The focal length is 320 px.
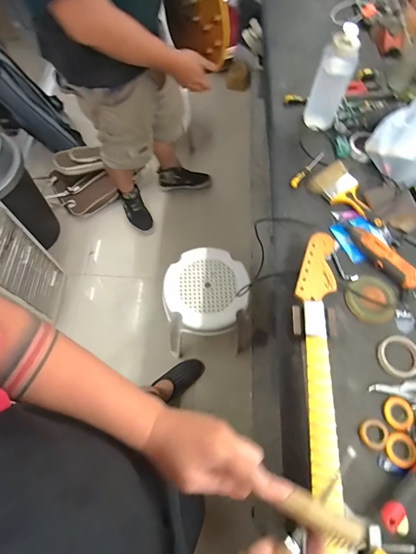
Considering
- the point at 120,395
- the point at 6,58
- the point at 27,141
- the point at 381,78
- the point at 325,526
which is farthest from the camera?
the point at 27,141

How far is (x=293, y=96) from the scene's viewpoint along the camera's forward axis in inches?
41.82

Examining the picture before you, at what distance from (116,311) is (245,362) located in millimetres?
620

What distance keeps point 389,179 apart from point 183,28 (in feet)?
2.66

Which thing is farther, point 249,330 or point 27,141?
point 27,141

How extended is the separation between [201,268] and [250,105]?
5.293 feet

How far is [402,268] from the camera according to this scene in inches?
30.95

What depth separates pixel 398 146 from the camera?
0.87 metres

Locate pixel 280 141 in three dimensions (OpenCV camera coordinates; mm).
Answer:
(229, -433, 1024)

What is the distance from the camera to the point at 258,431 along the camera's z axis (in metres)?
1.38

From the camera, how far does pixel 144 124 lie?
1.20 m

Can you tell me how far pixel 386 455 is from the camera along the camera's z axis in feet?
2.11

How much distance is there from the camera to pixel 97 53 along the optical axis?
0.84 m

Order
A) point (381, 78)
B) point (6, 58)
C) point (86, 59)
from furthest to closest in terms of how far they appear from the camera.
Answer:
1. point (6, 58)
2. point (381, 78)
3. point (86, 59)

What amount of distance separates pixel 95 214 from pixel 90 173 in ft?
0.78

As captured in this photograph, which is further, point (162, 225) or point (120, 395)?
point (162, 225)

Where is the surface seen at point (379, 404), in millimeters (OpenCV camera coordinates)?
(362, 270, 679)

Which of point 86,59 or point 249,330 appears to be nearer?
point 86,59

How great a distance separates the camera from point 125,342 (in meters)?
1.35

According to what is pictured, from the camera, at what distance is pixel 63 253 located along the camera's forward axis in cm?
172.6

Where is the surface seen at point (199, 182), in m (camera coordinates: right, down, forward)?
(-0.050, -0.527, 1.794)

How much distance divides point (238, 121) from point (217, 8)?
1522 millimetres

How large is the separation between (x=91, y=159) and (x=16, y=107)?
0.40 metres
